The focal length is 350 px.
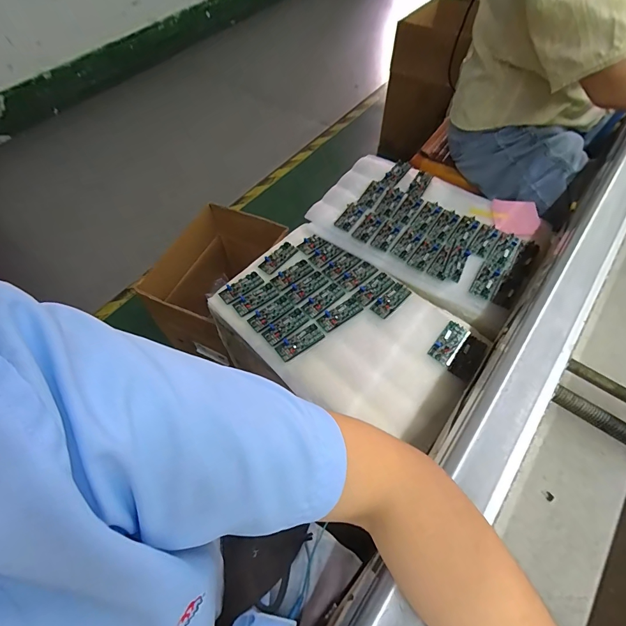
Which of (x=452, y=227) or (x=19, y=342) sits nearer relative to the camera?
(x=19, y=342)

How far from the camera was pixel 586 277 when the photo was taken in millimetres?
393

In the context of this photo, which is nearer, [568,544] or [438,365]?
[568,544]

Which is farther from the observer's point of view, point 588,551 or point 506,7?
point 506,7

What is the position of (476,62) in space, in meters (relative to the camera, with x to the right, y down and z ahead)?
(0.352, -0.539, 0.796)

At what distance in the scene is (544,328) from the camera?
358 millimetres

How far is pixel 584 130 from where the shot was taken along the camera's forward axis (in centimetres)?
85.3

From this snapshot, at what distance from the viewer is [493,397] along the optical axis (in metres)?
0.319

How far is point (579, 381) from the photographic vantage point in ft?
1.483

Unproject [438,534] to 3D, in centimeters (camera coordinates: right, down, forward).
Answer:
(7.4, 13.0, 20.6)

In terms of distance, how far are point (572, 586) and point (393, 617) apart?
223mm

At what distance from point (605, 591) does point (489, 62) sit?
0.905 m

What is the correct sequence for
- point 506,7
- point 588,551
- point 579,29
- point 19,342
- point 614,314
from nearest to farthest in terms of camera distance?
point 19,342 → point 588,551 → point 614,314 → point 579,29 → point 506,7

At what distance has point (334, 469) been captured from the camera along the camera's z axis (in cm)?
19.5

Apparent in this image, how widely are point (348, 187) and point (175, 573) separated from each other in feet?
2.565

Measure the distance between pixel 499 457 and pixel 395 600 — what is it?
0.442 feet

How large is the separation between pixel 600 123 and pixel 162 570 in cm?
118.6

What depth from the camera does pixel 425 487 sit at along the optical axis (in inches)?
8.70

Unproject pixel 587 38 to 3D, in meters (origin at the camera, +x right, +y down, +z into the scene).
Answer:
(0.417, -0.416, 0.566)

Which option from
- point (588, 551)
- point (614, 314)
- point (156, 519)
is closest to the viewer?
point (156, 519)

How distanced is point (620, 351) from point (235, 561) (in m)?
0.538

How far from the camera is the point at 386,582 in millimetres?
248

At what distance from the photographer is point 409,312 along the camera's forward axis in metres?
0.641
